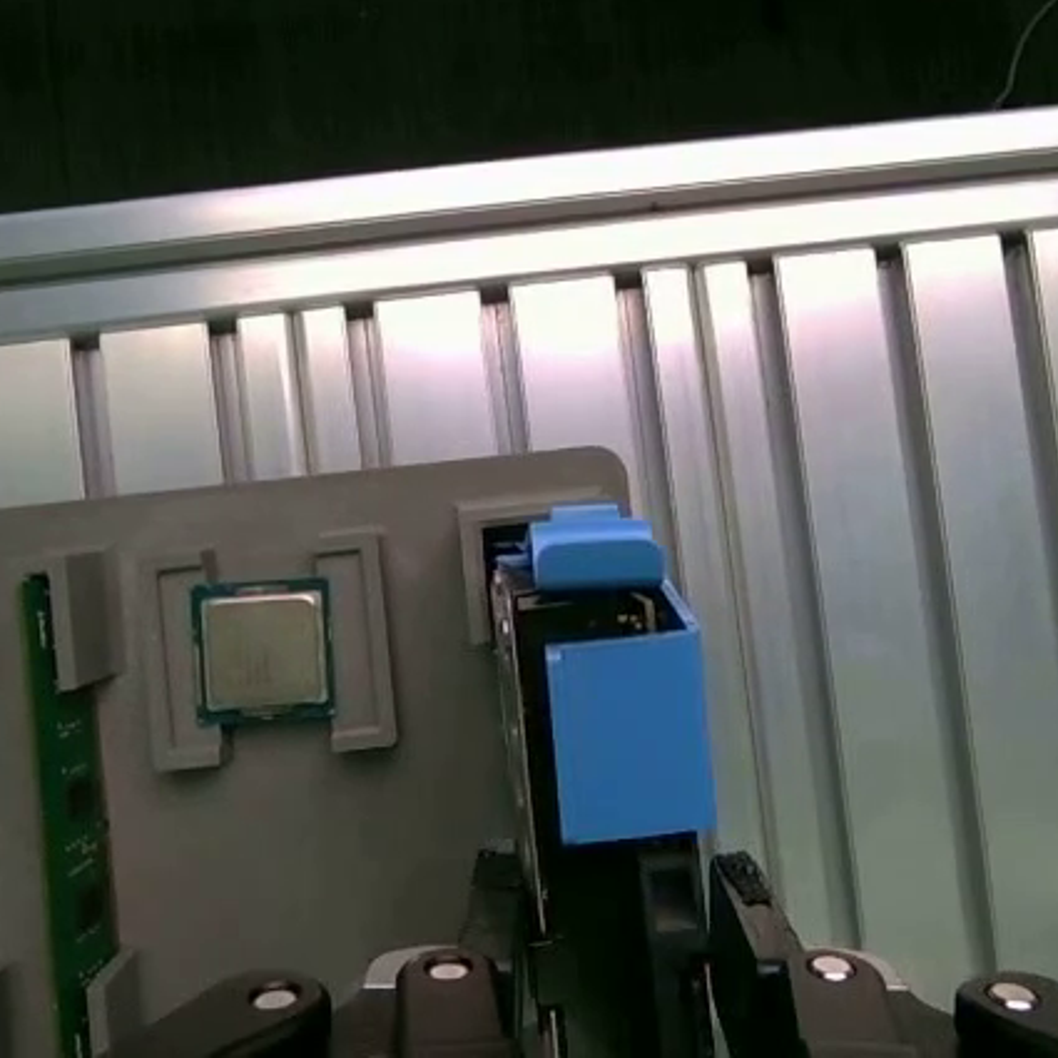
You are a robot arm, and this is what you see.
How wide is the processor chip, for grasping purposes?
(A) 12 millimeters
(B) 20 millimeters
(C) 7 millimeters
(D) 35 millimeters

D

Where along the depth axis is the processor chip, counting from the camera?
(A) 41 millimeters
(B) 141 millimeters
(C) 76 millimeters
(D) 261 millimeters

D

